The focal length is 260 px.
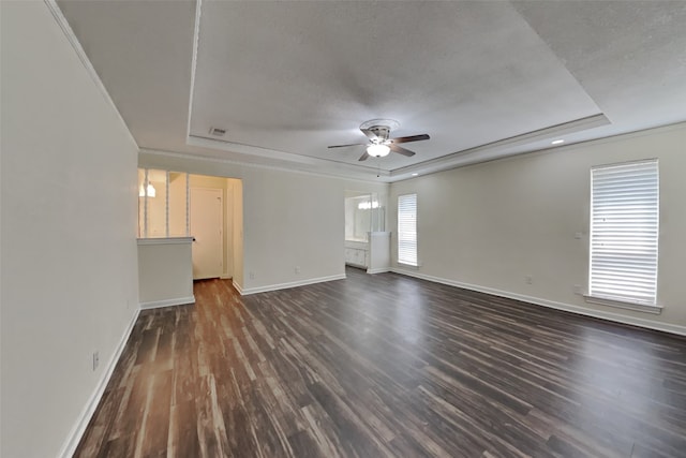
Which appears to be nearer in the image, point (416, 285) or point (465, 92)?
point (465, 92)

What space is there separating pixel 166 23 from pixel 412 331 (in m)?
3.49

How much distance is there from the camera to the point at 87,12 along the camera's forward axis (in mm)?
1396

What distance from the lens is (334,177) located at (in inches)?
236

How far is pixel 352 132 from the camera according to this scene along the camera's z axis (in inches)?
144

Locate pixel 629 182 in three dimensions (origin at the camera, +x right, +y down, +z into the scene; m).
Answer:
(3.73, -0.60, 3.41)

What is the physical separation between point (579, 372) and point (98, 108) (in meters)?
4.64

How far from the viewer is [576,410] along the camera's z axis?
1854 millimetres

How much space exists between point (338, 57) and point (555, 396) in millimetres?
3102

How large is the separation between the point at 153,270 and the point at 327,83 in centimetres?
382

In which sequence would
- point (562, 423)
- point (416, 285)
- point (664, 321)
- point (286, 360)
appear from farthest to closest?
point (416, 285) → point (664, 321) → point (286, 360) → point (562, 423)

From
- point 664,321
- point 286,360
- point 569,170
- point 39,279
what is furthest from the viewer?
point 569,170

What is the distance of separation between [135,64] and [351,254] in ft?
21.6

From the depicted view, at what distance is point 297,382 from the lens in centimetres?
220

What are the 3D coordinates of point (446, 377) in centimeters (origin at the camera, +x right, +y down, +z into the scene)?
(89, 128, 226)

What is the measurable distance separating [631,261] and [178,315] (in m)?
6.15

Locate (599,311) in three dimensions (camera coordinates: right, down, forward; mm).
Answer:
(3563, 1145, 3637)

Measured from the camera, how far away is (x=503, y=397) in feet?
6.53

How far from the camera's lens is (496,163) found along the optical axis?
4750mm

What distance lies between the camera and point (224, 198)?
631cm

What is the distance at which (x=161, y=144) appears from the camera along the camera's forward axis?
378cm

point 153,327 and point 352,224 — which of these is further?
point 352,224

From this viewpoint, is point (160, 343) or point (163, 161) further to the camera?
point (163, 161)
